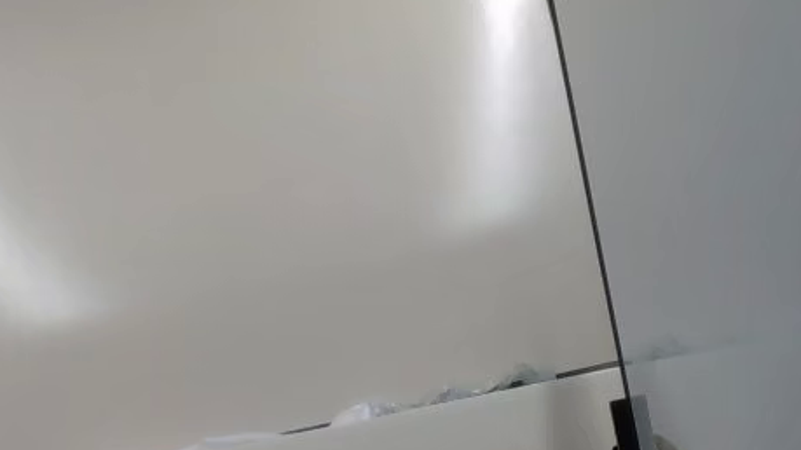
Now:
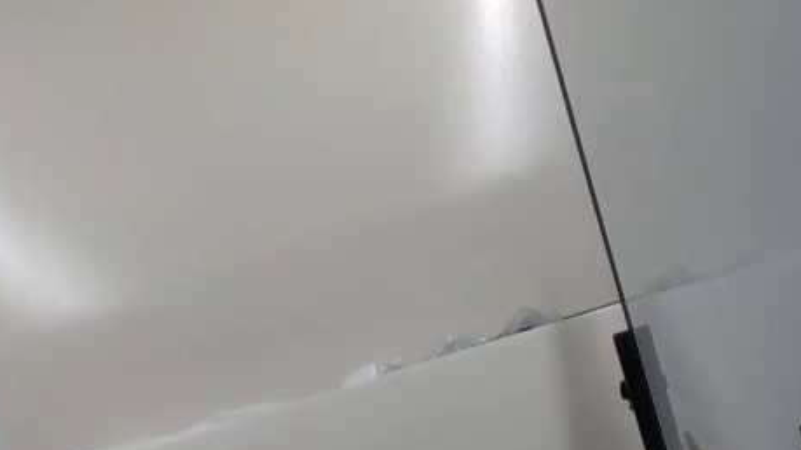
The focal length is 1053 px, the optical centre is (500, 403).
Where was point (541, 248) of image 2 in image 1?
[540, 304]
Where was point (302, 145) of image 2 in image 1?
[314, 183]
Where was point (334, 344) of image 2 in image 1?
[328, 379]
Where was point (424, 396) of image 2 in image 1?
[417, 440]
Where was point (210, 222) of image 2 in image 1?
[216, 249]
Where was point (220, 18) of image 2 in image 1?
[244, 52]
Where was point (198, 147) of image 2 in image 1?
[211, 175]
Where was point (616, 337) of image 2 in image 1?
[613, 404]
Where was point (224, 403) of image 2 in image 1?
[214, 429]
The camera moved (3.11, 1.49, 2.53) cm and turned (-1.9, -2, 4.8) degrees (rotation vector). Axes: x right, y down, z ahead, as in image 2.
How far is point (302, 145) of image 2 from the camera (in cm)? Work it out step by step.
In image 1: (314, 183)
Lens distortion: small
Without the rotation = (314, 183) rotated by (1.9, 2, -4.8) degrees = (331, 163)
Parallax in x = 331 - 302 = 29 px
Pixels from centre = 331 - 500 = -169 px
Depth = (focal length * move right - pixels from centre * move ahead) / parallax = (1053 * 3.11 - (-169) * 2.53) / 29 = (3274.83 - (-427.57)) / 29 = 3702.4 / 29 = 127.7 cm
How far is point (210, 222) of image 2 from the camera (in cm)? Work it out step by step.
In image 1: (216, 249)
Lens distortion: small
Without the rotation = (216, 249) rotated by (1.9, 2, -4.8) degrees = (240, 237)
Parallax in x = 240 - 210 = 30 px
Pixels from centre = 240 - 500 = -260 px
Depth = (focal length * move right - pixels from centre * move ahead) / parallax = (1053 * 3.11 - (-260) * 2.53) / 30 = (3274.83 - (-657.8)) / 30 = 3932.63 / 30 = 131.1 cm
